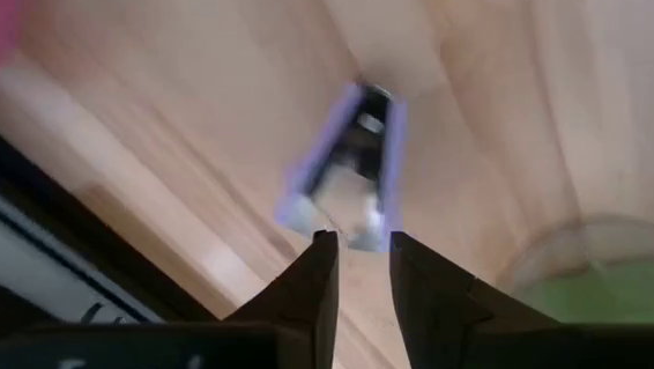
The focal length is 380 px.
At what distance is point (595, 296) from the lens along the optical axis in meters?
0.137

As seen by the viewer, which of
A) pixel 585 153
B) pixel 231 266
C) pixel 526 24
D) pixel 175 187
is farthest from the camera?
pixel 231 266

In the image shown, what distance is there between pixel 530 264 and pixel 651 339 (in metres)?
0.132

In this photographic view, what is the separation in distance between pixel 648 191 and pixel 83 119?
203 millimetres

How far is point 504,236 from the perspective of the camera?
0.148m

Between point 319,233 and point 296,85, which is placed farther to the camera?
point 319,233

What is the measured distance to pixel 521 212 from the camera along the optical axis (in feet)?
0.459

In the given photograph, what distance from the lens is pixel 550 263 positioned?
151 mm

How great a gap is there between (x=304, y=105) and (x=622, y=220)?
12.5cm

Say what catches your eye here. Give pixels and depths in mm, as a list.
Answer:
- purple remover (393, 160): 132 mm

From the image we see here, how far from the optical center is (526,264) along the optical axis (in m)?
0.154

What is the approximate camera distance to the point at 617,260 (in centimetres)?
14.5

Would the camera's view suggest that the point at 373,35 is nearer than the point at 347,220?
Yes

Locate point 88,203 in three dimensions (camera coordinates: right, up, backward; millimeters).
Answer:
(-102, -8, -161)

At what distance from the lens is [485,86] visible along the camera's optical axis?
0.113m

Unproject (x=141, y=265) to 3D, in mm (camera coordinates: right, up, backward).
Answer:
(-88, -38, -177)

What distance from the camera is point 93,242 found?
0.528 ft
